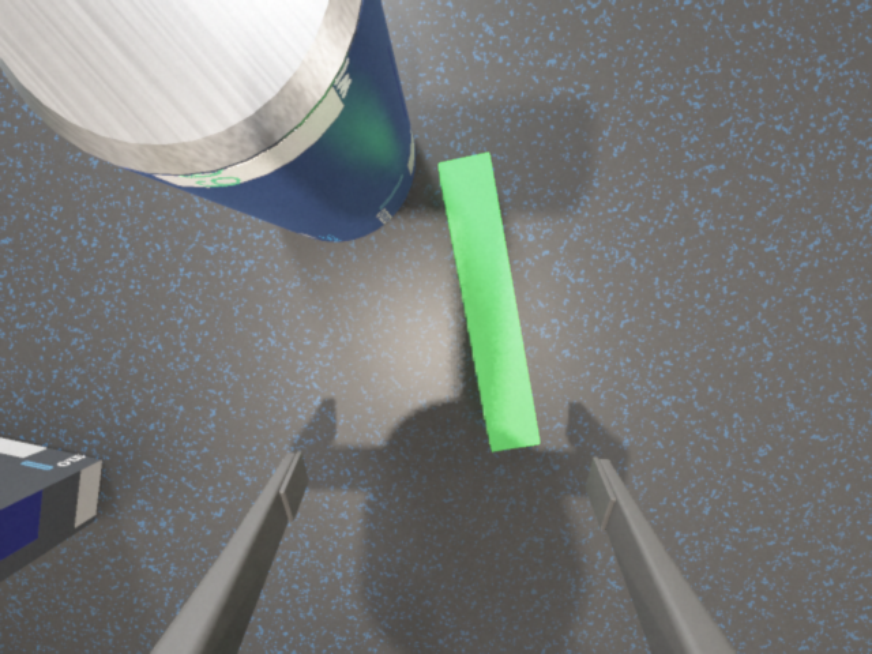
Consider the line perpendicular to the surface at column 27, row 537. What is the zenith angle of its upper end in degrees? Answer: 90
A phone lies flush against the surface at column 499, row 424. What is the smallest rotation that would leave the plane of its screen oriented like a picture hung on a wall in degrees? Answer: 90
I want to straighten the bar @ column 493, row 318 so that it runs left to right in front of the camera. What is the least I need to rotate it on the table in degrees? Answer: 79
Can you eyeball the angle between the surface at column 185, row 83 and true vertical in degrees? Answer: 90
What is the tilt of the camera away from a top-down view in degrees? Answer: 6
